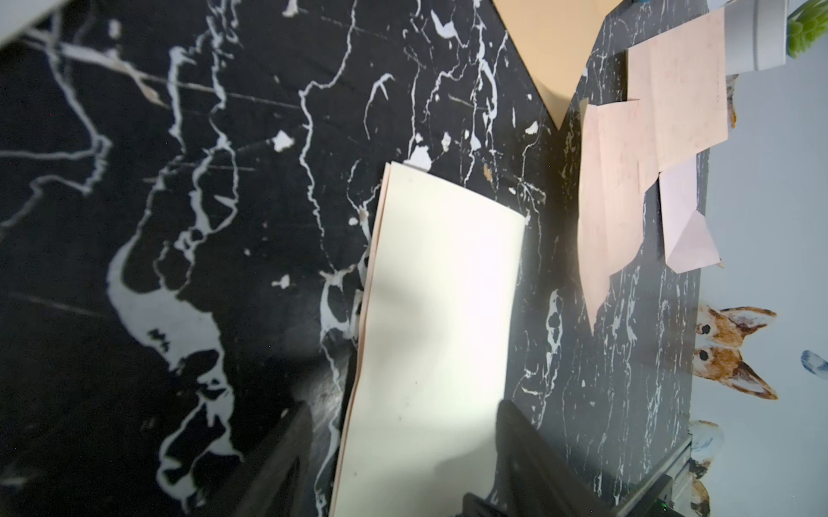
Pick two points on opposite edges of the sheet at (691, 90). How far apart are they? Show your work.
Actual size ≈ 14.6 cm
Opposite edges: (666, 32), (714, 144)
Apparent size = √((714 - 666)² + (144 - 32)²) = 122 px
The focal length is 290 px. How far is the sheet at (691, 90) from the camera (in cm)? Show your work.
Depth = focal length · actual size / apparent size = 290 · 14.6 / 122 = 34.7 cm
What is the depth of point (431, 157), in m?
0.13
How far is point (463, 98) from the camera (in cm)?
14.2
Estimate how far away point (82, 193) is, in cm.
6.7
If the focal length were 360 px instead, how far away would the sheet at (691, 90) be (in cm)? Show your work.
Depth = focal length · actual size / apparent size = 360 · 14.6 / 122 = 43.1 cm
